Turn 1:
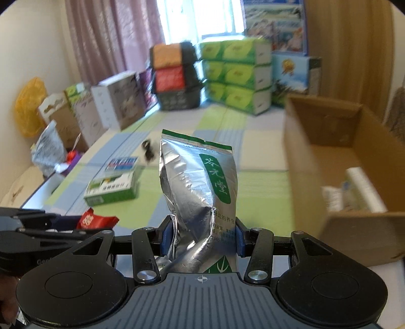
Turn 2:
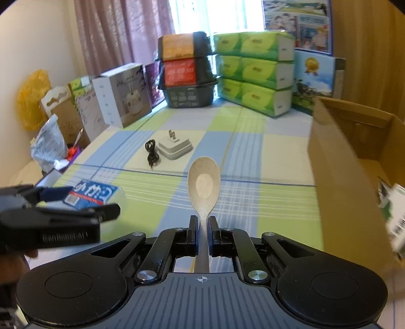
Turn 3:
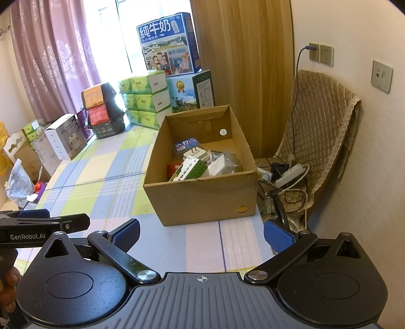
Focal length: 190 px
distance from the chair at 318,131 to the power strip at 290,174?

around 242 millimetres

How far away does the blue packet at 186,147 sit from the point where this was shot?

around 606 millimetres

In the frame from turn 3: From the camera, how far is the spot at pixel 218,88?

around 879 millimetres

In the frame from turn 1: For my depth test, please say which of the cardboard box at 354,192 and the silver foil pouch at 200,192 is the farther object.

the cardboard box

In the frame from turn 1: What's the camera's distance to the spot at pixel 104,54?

around 1362 millimetres

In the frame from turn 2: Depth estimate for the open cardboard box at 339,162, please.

around 189 millimetres

